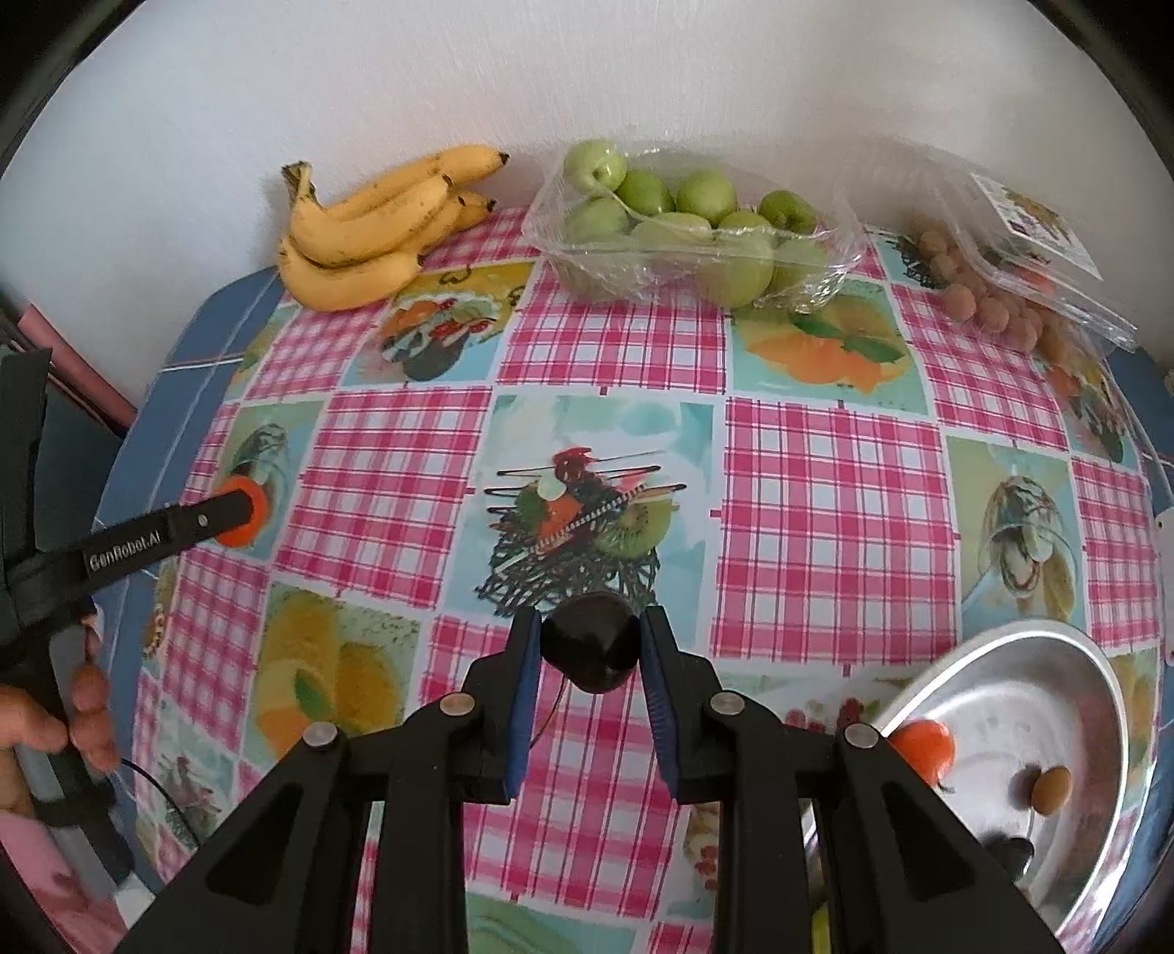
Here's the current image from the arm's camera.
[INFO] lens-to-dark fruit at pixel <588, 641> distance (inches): 4.5
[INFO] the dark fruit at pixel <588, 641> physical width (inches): 1.1
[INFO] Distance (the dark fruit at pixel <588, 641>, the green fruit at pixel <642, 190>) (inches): 11.3
